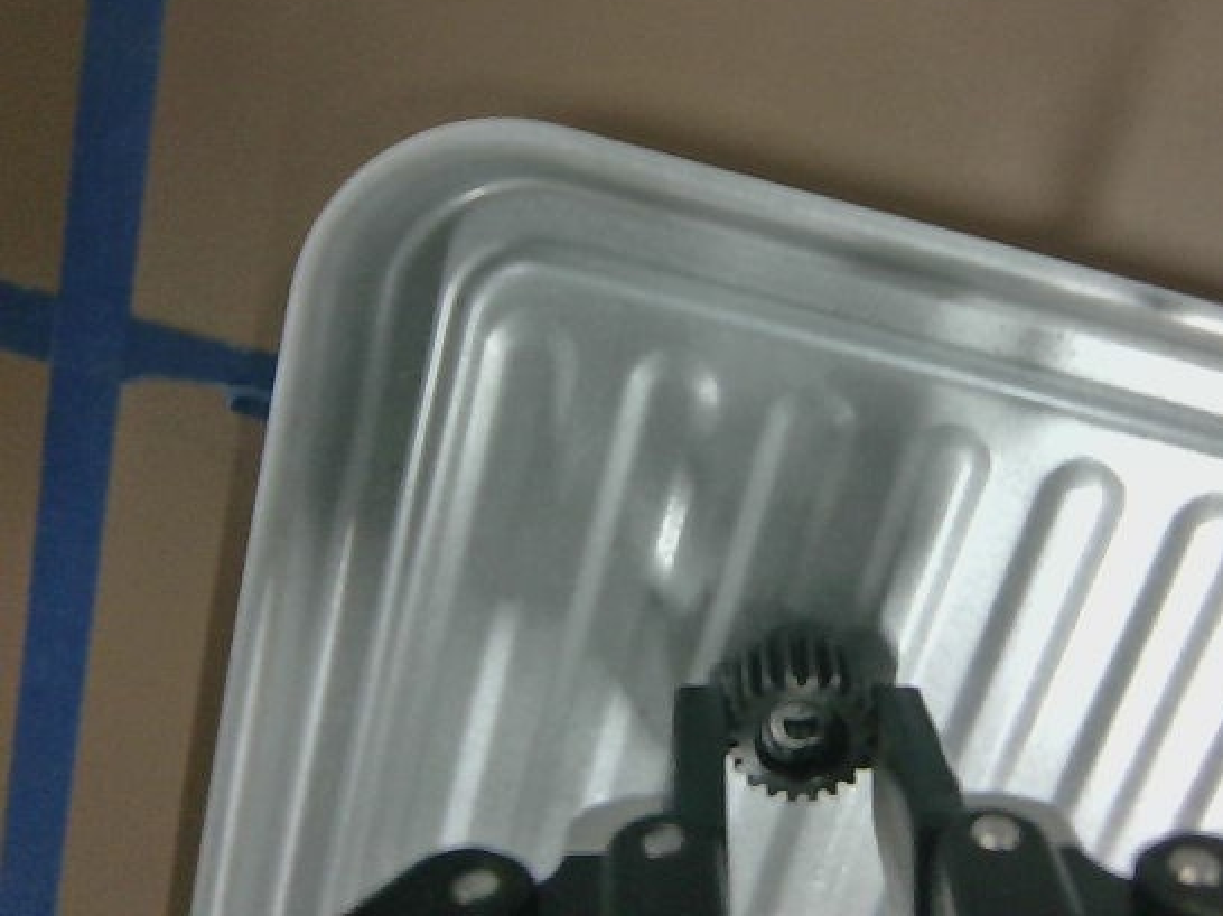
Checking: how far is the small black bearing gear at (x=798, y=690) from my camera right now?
14.1 centimeters
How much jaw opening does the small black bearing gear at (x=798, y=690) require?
1.9 centimeters
